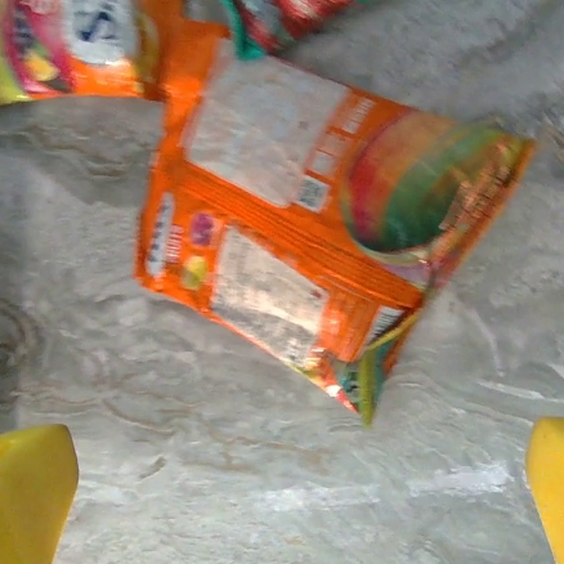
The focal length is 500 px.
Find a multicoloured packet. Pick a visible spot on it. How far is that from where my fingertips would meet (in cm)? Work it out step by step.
Where the fingertips would meet: at (302, 445), depth ~ 9.3 cm
Multicoloured packet: at (316, 204), depth ~ 19.8 cm
Forward = object depth - fingertip depth = 19.8 - 9.3 = 10.5 cm
Right of the fingertips ~ 0.7 cm
Down from the fingertips ~ -5.6 cm
Straight-line distance = sqrt(forward**2 + right**2 + down**2) = sqrt(10.5**2 + 0.7**2 + (-5.6)**2) = 11.9 cm
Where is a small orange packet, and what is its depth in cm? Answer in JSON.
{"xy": [44, 22], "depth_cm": 24.6}
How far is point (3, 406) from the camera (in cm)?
33.5
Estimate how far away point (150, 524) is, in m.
0.293
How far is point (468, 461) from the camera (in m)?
0.219
